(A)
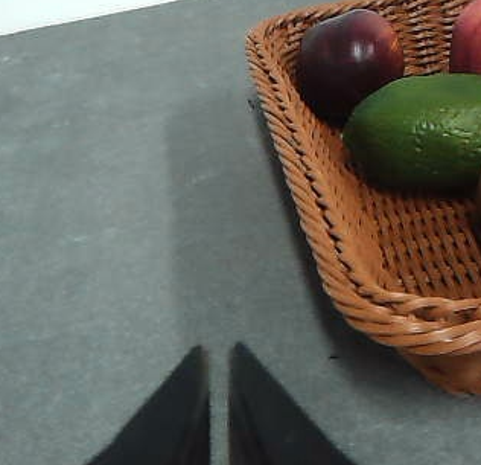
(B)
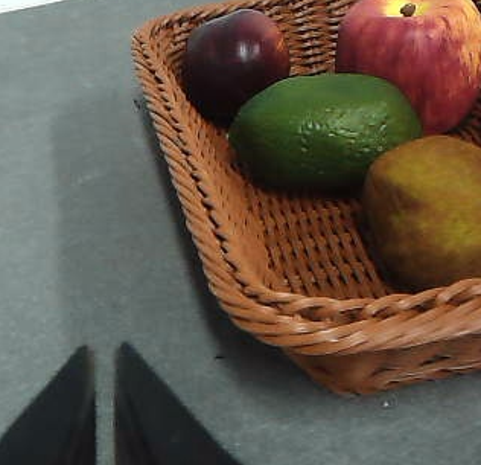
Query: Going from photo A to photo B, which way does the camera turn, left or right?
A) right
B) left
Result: A)
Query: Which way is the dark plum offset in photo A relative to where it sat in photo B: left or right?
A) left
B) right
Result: B)
